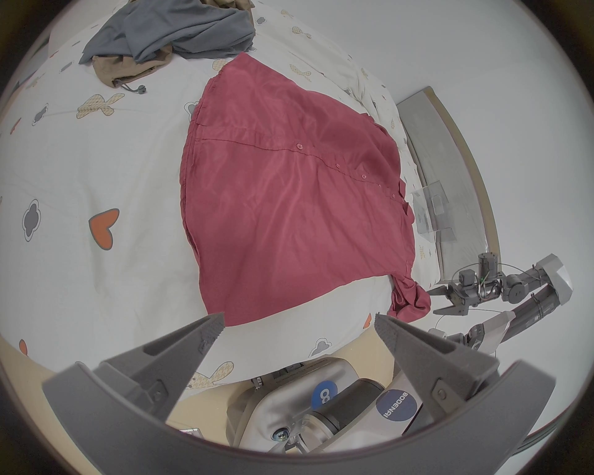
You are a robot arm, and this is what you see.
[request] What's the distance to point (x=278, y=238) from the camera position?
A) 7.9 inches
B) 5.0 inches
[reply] A
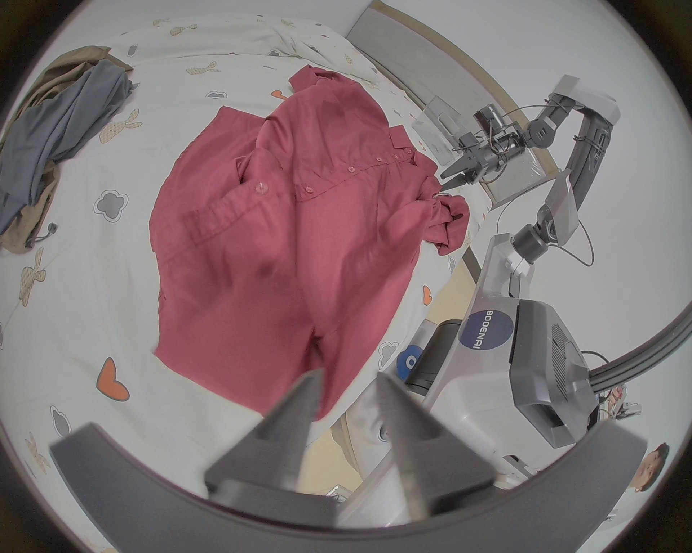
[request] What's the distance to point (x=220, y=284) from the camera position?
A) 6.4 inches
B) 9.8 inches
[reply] A
